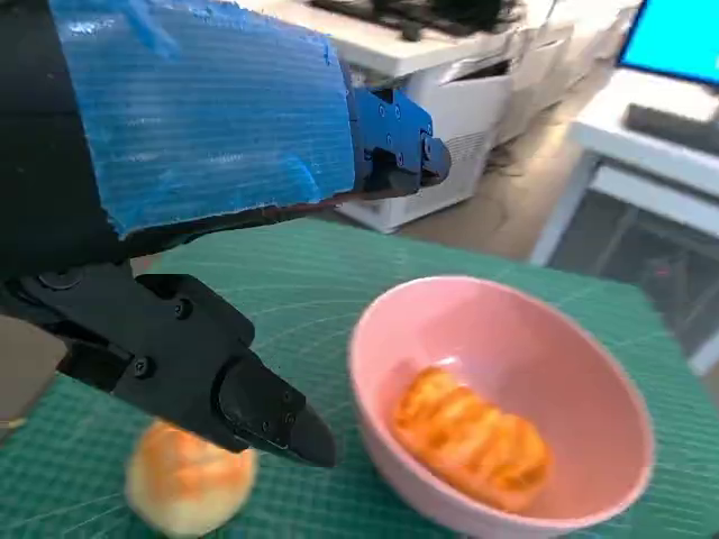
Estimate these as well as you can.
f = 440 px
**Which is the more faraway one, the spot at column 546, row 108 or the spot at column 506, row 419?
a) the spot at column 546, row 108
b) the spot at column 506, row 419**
a

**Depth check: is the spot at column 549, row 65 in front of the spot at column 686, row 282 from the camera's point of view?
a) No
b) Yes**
a

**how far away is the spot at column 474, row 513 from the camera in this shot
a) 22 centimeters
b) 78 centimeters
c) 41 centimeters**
a

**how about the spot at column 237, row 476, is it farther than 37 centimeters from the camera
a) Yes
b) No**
b

